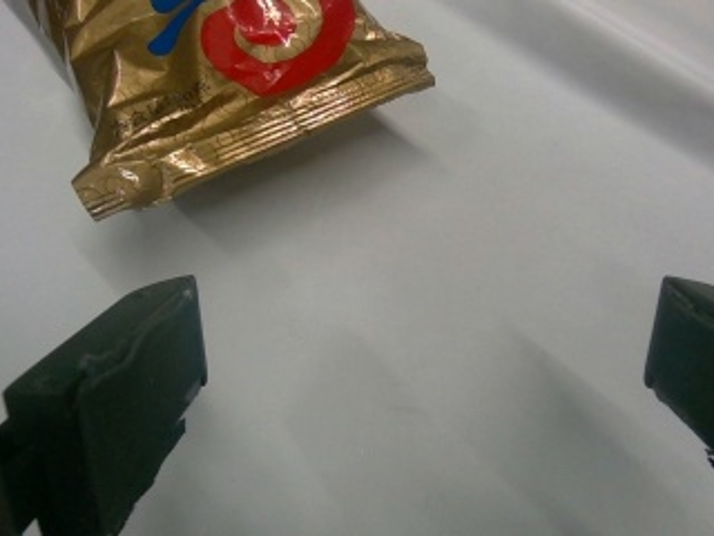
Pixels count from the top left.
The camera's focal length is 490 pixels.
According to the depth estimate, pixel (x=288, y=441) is 11.7 cm from the camera.
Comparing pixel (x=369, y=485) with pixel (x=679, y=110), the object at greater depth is pixel (x=679, y=110).
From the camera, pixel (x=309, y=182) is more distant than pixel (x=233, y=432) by 3.5 cm.
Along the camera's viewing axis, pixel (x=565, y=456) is 11.1 cm out.
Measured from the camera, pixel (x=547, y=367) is 12.1 cm away.
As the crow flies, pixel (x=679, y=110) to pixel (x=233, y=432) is 17.5 cm.
